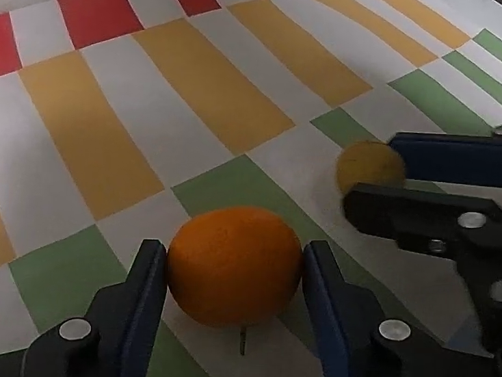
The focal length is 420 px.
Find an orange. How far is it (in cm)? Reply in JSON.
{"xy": [234, 267], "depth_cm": 10.5}
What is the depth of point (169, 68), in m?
0.218
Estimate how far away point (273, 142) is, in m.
0.191
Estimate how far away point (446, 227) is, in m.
0.108
